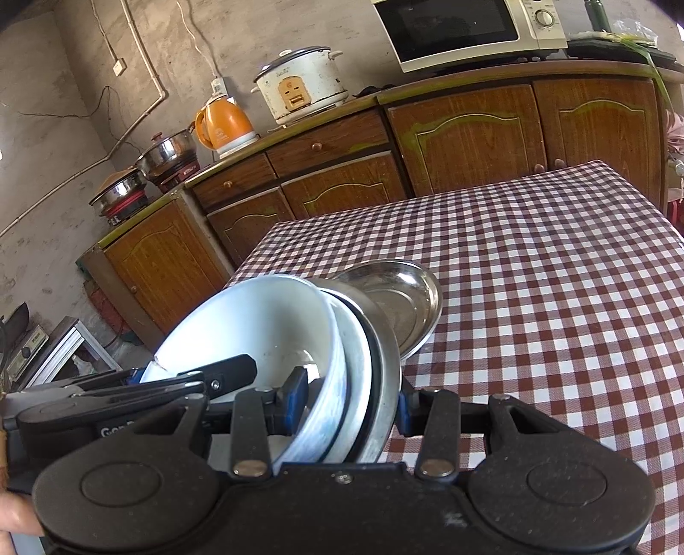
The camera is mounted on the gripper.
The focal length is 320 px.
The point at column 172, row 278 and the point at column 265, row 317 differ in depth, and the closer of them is the point at column 265, row 317.
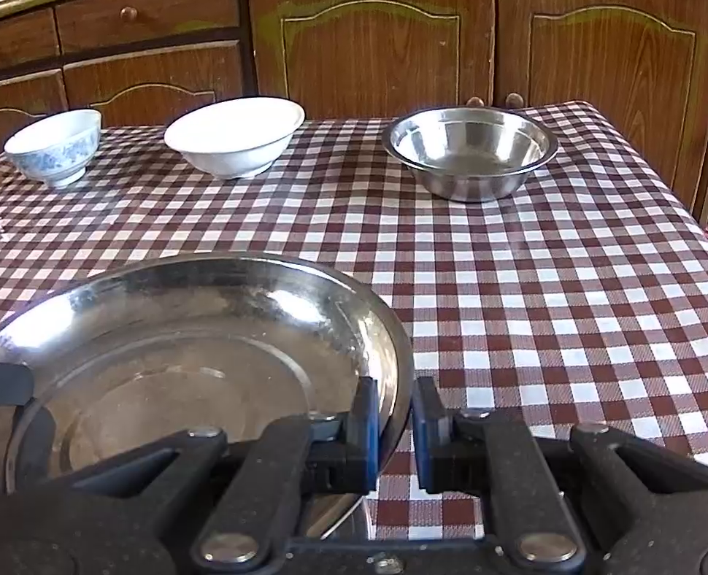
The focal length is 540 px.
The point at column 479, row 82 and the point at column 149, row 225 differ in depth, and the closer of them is the point at column 149, row 225.
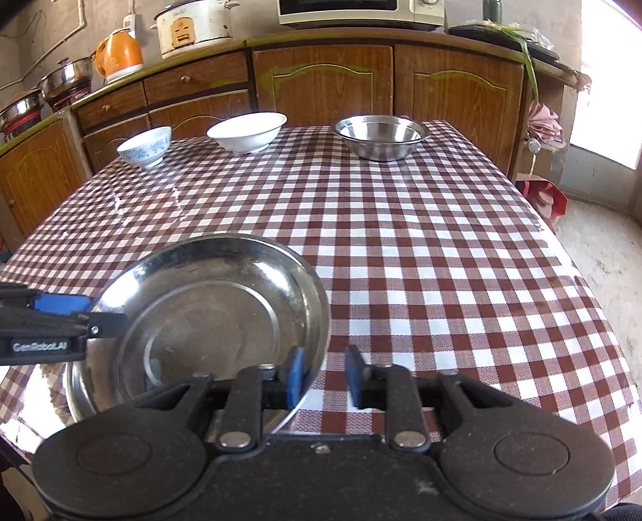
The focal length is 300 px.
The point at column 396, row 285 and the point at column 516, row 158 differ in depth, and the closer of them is the point at column 396, row 285.
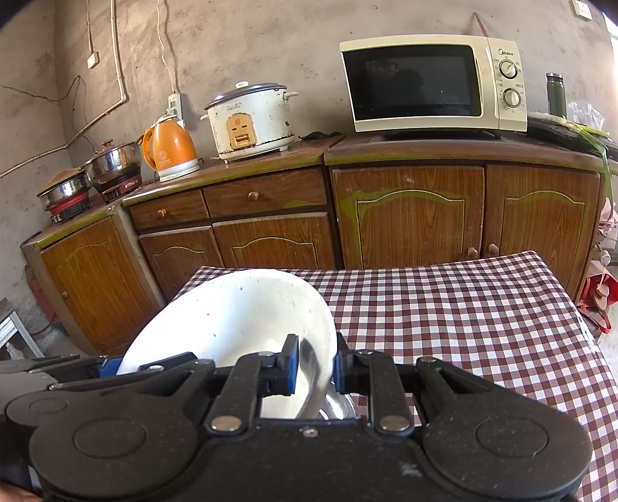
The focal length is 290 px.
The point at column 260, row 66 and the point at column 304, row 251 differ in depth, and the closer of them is the point at column 304, row 251.
